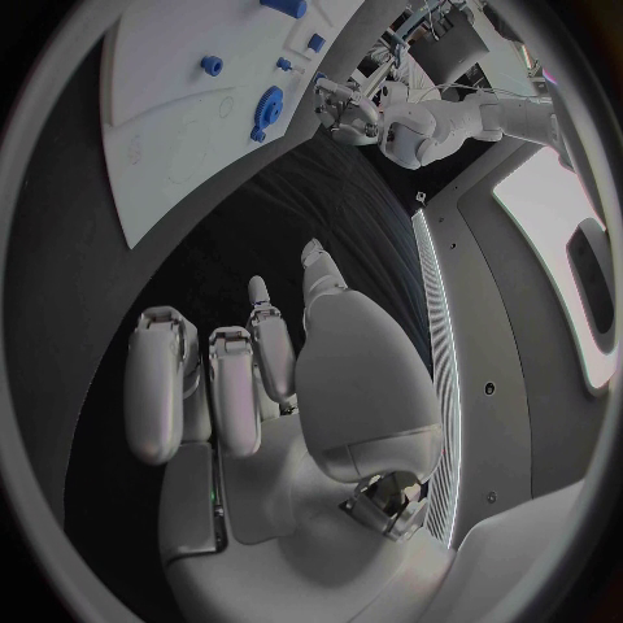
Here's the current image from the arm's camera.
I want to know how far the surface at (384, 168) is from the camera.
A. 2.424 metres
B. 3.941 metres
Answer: A
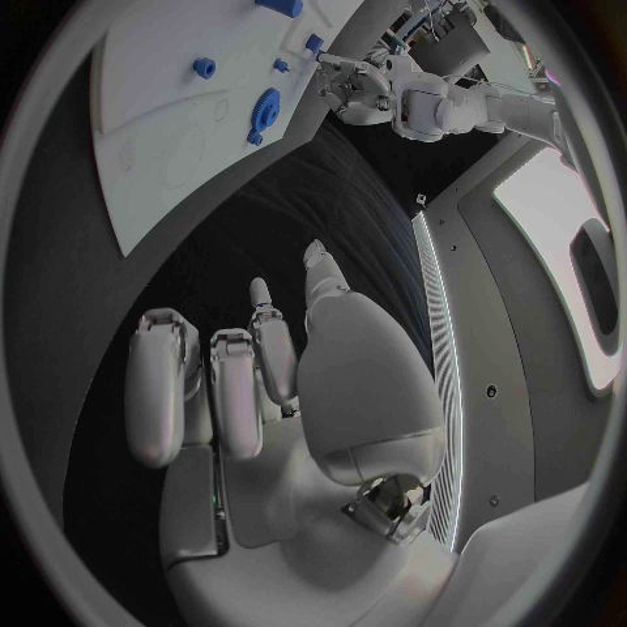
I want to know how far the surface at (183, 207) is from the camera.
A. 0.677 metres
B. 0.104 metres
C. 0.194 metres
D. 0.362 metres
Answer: C
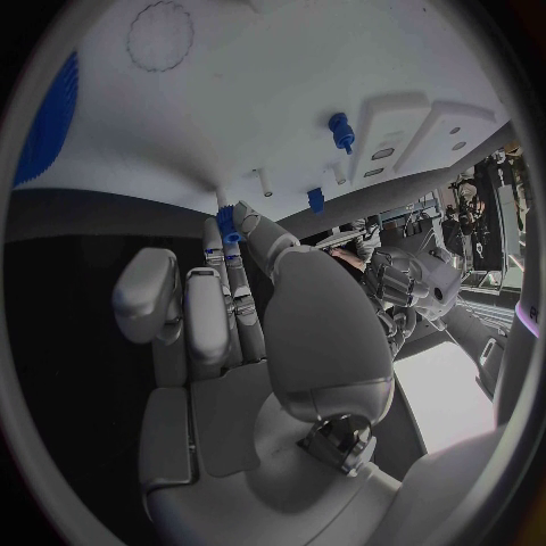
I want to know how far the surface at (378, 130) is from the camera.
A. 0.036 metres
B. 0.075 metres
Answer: B
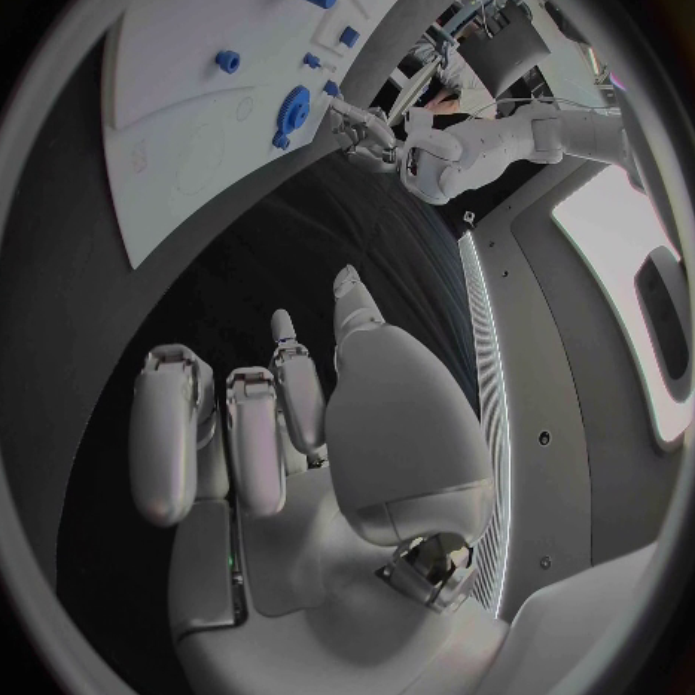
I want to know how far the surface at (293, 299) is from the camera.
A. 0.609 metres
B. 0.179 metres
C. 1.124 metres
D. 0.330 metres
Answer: A
